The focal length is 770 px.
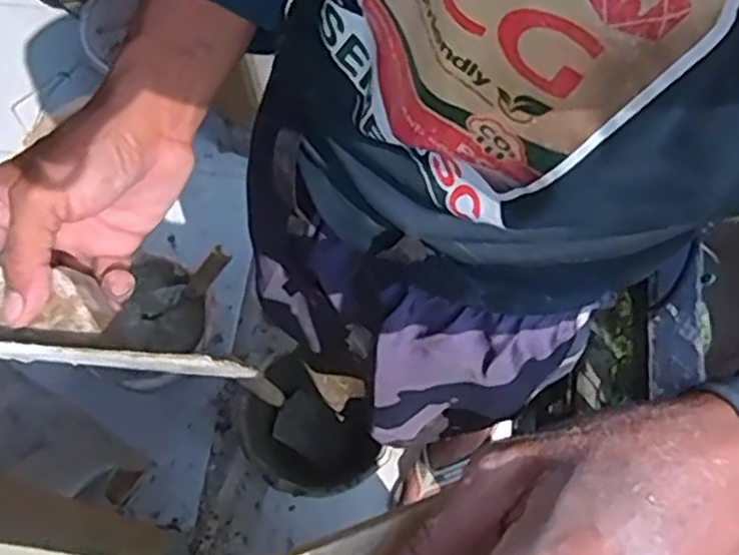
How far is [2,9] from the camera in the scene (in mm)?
1848

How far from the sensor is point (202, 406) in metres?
1.44

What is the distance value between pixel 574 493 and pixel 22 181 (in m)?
0.30

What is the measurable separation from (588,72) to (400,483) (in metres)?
1.18

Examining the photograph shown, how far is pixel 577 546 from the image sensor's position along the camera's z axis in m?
0.21

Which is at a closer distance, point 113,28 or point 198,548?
point 198,548

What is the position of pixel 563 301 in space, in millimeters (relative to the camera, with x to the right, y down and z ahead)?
(131, 16, 521)

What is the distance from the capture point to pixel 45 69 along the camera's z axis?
5.798 ft

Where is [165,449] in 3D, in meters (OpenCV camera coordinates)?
(-0.370, 0.312, 1.397)

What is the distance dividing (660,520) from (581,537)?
2.9 centimetres

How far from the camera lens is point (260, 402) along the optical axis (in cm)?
130.7

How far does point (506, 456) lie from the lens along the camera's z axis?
0.25 meters

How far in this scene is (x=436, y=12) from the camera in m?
0.29

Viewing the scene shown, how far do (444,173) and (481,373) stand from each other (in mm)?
292

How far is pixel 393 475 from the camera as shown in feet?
4.51

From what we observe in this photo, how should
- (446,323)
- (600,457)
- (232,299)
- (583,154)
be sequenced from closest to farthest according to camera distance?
(600,457) < (583,154) < (446,323) < (232,299)

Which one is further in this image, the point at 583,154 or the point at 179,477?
the point at 179,477

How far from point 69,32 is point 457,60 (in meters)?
1.73

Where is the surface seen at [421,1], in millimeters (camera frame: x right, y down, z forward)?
(20, -107, 299)

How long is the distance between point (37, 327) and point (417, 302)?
0.28m

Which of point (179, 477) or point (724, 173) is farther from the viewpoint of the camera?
point (179, 477)

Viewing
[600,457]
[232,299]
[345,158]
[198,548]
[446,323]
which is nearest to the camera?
[600,457]

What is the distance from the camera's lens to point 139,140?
1.289 ft
